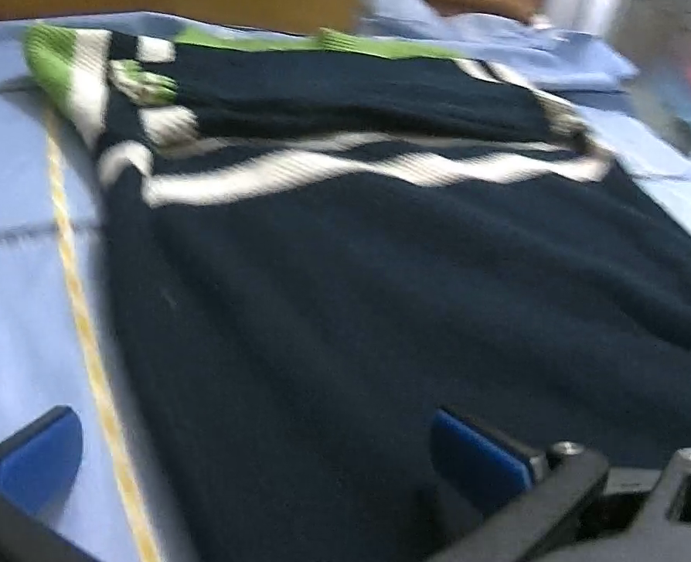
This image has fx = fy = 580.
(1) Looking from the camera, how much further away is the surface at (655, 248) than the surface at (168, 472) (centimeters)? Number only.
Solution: 16.7
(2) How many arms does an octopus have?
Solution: Eight arms.
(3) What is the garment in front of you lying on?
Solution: The garment is lying on a light blue sheet.
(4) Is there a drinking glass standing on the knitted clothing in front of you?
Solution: No, there isn't.
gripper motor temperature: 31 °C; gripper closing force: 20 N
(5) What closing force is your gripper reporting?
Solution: Your gripper is reporting a closing force of 20 N.
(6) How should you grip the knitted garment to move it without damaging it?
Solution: Pinch a fold of the fabric gently and lift slowly so the knit doesn't stretch or snag.
